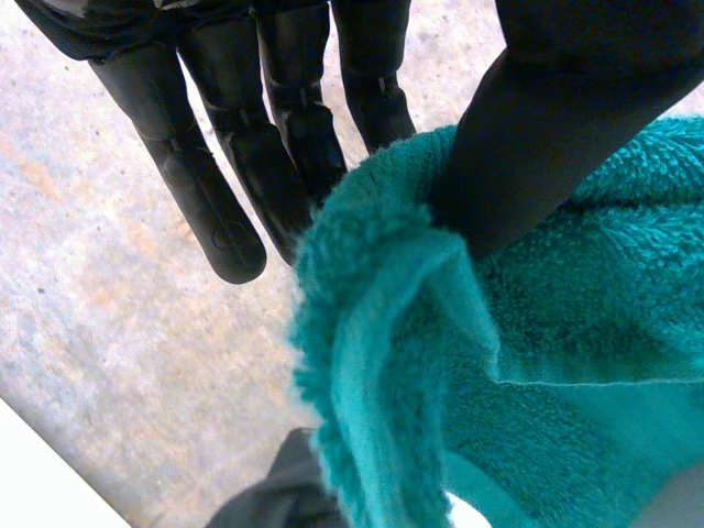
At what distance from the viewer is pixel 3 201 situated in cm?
56.2

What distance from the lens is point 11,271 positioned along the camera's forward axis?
563 millimetres

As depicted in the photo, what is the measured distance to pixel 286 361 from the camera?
0.618m

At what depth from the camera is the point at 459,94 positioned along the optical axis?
0.660m

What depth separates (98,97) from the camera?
580 millimetres

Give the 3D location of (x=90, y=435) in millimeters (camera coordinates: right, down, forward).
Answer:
(-353, 226, 576)

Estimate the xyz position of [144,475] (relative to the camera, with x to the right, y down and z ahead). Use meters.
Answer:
(-0.285, 0.285, 0.586)

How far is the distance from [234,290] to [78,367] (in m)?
0.229

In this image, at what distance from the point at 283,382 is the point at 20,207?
42.1 cm

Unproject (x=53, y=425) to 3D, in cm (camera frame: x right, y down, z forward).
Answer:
(-39.9, 21.0, 56.9)

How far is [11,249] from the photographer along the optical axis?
1.846ft

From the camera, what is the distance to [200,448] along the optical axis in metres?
0.598

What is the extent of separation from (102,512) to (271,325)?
0.323 meters

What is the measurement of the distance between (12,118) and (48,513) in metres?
0.503

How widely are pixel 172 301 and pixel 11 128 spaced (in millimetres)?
307

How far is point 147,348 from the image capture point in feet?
1.930

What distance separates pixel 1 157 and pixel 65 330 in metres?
0.241

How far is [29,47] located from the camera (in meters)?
0.568
